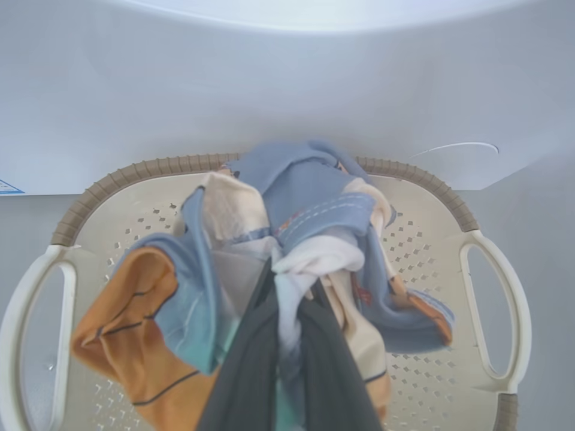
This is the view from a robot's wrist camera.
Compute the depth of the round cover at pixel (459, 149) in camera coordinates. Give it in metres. 0.261
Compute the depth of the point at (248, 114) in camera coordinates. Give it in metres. 0.191
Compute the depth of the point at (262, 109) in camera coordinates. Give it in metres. 0.188
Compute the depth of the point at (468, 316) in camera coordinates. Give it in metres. 0.219
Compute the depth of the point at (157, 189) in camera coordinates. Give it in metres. 0.215
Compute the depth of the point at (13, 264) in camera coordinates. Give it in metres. 0.300
